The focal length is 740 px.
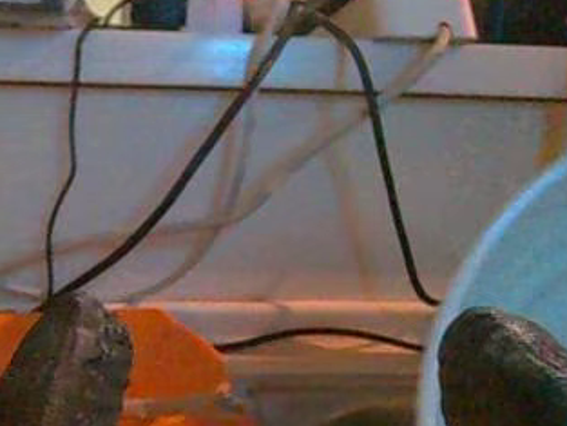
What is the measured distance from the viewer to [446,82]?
55.8 cm

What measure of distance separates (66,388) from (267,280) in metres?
0.50

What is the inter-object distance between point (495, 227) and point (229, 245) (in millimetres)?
368

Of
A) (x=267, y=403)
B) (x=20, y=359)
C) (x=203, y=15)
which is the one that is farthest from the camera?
(x=203, y=15)

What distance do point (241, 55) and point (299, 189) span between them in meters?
0.11

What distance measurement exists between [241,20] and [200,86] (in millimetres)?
85

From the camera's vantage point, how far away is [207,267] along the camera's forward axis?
56.2 centimetres

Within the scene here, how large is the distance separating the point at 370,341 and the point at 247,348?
0.10 meters

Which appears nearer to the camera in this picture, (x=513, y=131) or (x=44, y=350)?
(x=44, y=350)

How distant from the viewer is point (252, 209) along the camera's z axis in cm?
55.6

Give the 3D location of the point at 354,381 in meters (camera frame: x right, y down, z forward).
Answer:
(0.049, 0.122, 0.517)

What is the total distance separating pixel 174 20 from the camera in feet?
1.92

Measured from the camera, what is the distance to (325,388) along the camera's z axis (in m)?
0.50

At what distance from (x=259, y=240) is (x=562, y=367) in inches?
19.20

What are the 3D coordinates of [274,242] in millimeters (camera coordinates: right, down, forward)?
(-9, 24, 568)

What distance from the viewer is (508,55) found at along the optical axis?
0.56 m

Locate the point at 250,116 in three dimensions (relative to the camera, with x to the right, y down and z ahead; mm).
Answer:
(-26, -69, 543)

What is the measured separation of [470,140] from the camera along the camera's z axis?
1.914 ft

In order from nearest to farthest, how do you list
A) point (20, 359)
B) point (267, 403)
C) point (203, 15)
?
point (20, 359), point (267, 403), point (203, 15)

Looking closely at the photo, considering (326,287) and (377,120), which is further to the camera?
(326,287)

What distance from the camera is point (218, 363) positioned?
0.39 m

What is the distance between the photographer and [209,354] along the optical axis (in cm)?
40.0

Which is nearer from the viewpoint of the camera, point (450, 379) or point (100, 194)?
point (450, 379)
